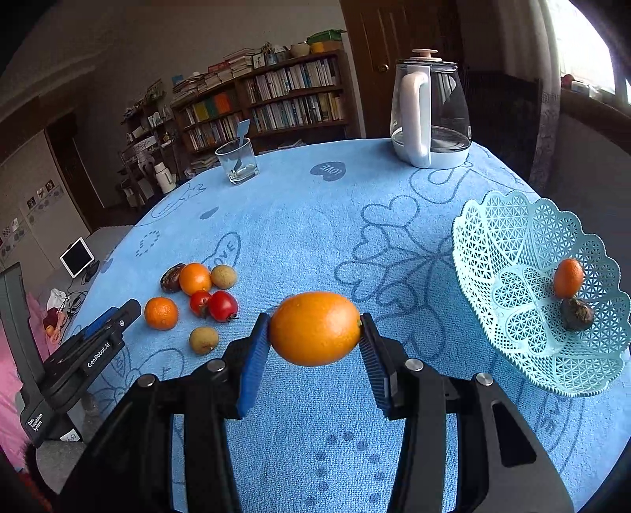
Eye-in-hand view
(1) Please report the distance between the lens and the turquoise lattice basket seen at (508, 220).
A. 6.7 centimetres
B. 19.2 centimetres
C. 11.4 centimetres
D. 32.4 centimetres
Solution: B. 19.2 centimetres
(2) how far apart the spot at pixel (331, 254) and the spoon seen at (238, 161)
A. 29.3 centimetres
B. 58.2 centimetres
C. 41.3 centimetres
Solution: A. 29.3 centimetres
(3) Estimate, in the real 3D scene, the distance from the spot at pixel (159, 83) to the turquoise lattice basket seen at (508, 220).
A. 179.5 centimetres
B. 298.0 centimetres
Solution: B. 298.0 centimetres
(4) Report the depth difference of the spoon seen at (238, 161) with respect to the spot at pixel (430, 157).
A. 8.8 centimetres
B. 5.8 centimetres
C. 3.8 centimetres
D. 2.5 centimetres
Solution: A. 8.8 centimetres
(5) What's the depth to the spot at pixel (331, 254)?
A. 25.6 centimetres
B. 17.0 centimetres
Solution: A. 25.6 centimetres
